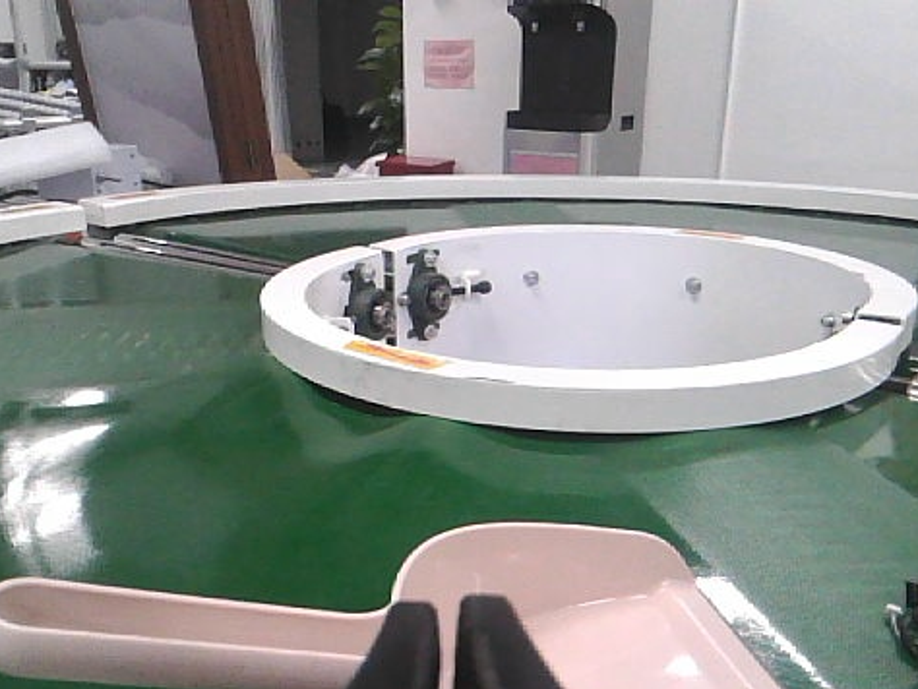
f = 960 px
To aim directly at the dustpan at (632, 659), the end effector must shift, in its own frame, down.
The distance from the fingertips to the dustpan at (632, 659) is 11.7 inches.
